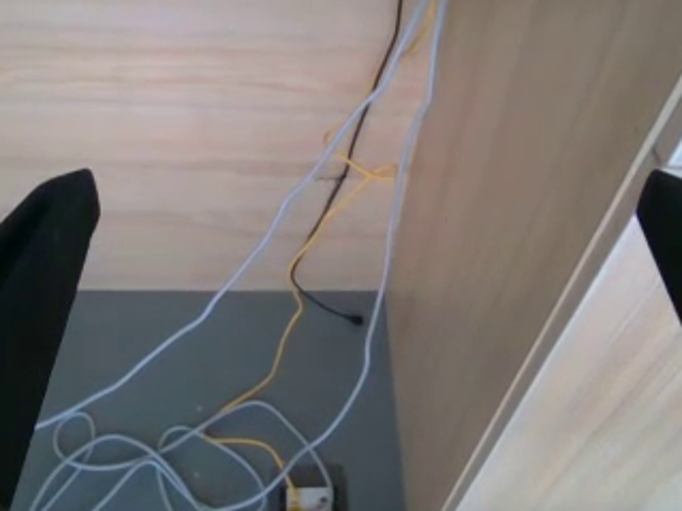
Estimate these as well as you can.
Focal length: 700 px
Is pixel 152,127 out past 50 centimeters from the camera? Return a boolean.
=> True
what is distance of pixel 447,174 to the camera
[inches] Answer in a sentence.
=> The distance between the lens and pixel 447,174 is 35.6 inches.
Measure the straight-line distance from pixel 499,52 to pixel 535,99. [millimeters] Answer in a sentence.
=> From pixel 499,52 to pixel 535,99 it is 117 millimeters.
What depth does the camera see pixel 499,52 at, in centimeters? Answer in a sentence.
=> Along the camera's viewing axis, pixel 499,52 is 71.7 centimeters out.
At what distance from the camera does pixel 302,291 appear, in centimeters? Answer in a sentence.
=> Seen from the camera, pixel 302,291 lies at a depth of 137.6 centimeters.
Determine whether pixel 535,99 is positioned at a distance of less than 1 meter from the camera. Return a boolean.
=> True
